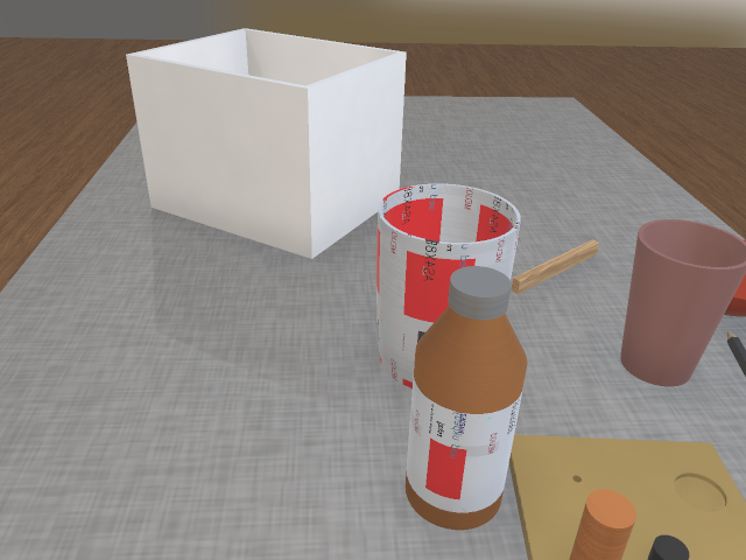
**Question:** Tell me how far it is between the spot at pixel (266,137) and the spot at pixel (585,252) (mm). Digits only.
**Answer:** 332

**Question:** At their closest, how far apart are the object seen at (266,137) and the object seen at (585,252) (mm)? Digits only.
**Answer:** 188

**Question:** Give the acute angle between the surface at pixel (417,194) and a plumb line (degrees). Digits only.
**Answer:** 0

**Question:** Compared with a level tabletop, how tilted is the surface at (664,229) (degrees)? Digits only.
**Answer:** 84

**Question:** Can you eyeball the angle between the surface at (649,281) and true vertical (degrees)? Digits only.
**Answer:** 6

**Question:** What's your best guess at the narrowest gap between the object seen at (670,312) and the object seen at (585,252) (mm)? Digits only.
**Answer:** 105

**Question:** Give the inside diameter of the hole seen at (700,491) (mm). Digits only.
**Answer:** 29

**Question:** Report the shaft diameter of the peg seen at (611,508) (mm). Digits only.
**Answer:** 23

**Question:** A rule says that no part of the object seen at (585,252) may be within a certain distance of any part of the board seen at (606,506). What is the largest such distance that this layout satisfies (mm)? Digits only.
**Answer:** 189

